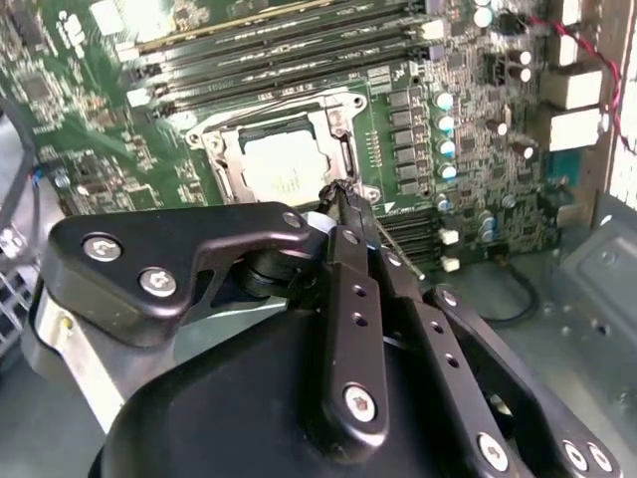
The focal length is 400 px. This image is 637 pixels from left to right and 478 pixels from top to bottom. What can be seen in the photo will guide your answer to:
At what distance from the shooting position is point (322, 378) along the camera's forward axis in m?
0.07

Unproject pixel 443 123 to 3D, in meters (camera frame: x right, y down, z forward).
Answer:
(0.068, -0.061, 0.213)

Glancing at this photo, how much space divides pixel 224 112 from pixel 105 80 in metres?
0.07

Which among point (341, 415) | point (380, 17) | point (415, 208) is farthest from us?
point (415, 208)

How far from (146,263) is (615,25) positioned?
0.21 m

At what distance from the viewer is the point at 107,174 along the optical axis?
23.6 cm

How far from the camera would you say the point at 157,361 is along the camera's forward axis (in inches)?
2.85

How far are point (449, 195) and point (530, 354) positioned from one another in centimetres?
9.8

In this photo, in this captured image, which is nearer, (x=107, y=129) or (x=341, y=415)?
(x=341, y=415)

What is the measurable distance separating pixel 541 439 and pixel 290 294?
0.233 feet

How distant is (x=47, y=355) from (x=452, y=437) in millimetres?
80

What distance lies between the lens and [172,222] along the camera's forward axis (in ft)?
0.29

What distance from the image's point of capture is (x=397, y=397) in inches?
3.12

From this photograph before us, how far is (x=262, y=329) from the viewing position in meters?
0.08

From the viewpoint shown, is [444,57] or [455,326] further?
[444,57]

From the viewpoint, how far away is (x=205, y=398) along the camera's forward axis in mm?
61

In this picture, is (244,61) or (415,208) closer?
(244,61)

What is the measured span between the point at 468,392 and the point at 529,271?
198mm

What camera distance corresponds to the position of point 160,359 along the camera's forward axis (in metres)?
0.07

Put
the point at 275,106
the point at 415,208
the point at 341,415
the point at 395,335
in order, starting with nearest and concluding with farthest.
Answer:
the point at 341,415 → the point at 395,335 → the point at 275,106 → the point at 415,208

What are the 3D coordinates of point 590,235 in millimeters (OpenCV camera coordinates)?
(154, 0, 219)

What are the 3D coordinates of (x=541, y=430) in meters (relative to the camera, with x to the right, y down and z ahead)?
(0.050, 0.043, 0.086)

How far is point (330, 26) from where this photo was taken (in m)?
0.20
